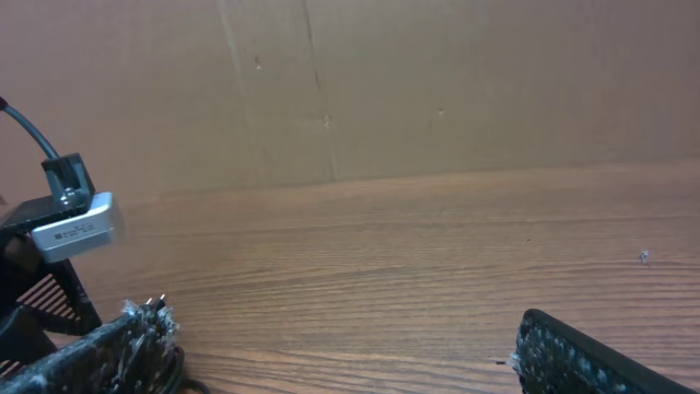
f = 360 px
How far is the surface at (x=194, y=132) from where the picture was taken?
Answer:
67.0 cm
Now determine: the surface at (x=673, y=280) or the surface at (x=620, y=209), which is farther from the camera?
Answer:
the surface at (x=620, y=209)
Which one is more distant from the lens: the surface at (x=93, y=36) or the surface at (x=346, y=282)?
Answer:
the surface at (x=93, y=36)
